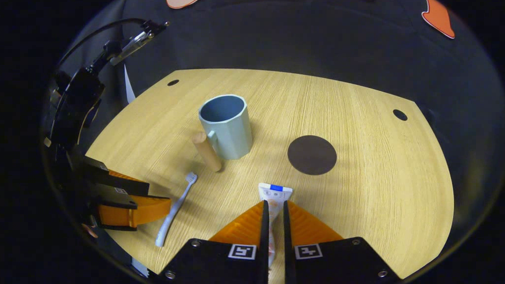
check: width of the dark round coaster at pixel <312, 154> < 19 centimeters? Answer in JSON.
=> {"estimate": true}
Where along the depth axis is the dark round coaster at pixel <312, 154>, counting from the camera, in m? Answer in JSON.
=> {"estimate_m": 0.262}
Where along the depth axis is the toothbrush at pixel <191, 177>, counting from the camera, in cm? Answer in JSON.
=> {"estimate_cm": 22.7}
